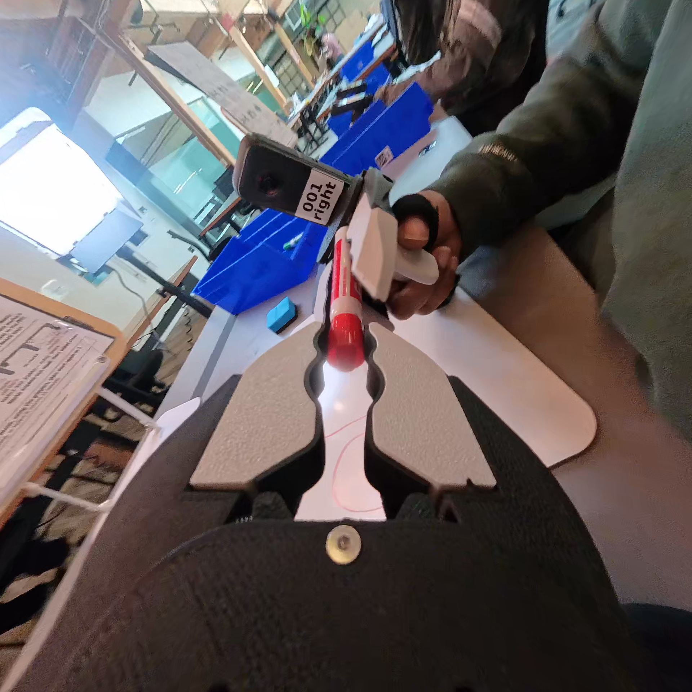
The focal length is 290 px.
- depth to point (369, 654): 39 mm
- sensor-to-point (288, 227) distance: 681 mm
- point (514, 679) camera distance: 37 mm
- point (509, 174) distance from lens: 255 mm
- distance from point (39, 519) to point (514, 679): 1881 mm
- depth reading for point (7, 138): 485 mm
